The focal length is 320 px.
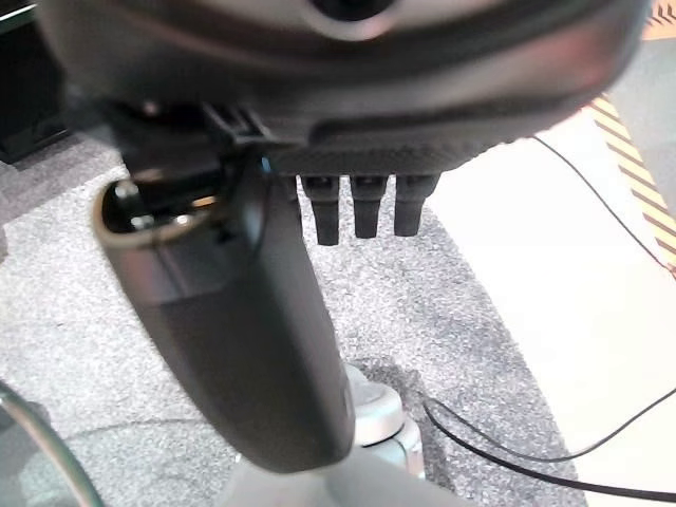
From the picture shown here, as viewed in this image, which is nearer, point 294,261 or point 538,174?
point 294,261

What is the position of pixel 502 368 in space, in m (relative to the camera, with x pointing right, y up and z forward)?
(0.244, -0.154, 0.463)

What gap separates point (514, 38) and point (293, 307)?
0.196ft

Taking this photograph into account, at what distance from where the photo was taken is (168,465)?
1.268 ft

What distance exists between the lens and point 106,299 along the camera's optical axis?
1.398 ft

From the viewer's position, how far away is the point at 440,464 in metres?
0.41

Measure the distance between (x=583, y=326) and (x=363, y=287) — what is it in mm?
361

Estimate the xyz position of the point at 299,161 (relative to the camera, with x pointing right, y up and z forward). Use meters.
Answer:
(-0.008, 0.022, 0.069)

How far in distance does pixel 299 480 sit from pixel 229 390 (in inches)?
4.02

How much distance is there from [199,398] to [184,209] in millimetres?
42

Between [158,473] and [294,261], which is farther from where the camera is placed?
[158,473]

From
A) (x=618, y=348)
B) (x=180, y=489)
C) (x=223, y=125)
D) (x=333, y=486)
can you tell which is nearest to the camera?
(x=223, y=125)

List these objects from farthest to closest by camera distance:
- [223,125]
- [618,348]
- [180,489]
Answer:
[618,348], [180,489], [223,125]

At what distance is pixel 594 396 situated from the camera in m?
0.47

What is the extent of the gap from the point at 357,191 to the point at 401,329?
14.45 inches

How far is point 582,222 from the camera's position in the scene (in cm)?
56.7

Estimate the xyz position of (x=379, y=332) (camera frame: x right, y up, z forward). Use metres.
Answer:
(0.063, -0.099, 0.452)

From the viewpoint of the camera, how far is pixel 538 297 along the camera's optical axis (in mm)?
510

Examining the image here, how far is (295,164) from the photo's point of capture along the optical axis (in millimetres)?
70

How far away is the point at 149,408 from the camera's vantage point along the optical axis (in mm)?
400

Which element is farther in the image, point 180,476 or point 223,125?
point 180,476

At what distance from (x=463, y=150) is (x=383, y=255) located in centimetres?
42.6

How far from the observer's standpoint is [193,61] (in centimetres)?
4.5
